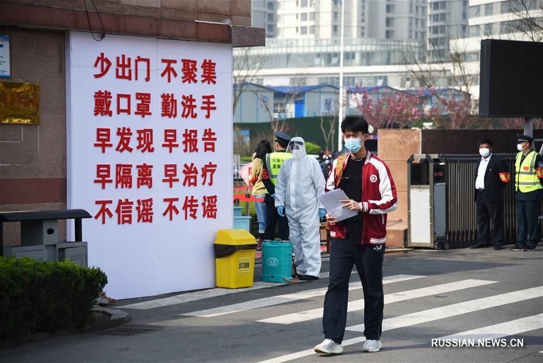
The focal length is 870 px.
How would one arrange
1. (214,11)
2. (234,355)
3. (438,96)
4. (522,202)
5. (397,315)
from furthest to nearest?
(438,96) → (522,202) → (214,11) → (397,315) → (234,355)

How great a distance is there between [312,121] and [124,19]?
208 feet

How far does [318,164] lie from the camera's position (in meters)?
13.0

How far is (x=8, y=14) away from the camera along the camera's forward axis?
393 inches

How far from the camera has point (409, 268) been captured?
1386cm

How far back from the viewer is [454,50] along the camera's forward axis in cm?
5384

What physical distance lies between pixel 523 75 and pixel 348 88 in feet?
163

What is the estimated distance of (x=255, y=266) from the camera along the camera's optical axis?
14.4m

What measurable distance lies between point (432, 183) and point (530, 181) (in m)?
1.81

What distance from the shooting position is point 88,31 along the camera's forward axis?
35.3 feet

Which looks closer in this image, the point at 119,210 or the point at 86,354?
the point at 86,354

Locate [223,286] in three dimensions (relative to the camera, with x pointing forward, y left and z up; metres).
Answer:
(12.14, 0.68, -1.47)

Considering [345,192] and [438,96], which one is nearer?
[345,192]

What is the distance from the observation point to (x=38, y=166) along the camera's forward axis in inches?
412

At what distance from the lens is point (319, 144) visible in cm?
7444

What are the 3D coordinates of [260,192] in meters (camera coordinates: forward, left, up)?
(16.41, 0.21, -0.21)

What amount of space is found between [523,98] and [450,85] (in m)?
41.5

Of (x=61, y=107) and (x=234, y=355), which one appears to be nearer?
(x=234, y=355)

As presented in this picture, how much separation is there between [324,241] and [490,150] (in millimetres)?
3712

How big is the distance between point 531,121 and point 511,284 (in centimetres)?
712

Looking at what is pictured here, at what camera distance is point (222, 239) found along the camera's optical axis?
39.8 feet

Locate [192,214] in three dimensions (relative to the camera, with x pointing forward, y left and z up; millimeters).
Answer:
(11977, 1084, -454)

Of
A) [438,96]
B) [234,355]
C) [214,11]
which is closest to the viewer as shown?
[234,355]
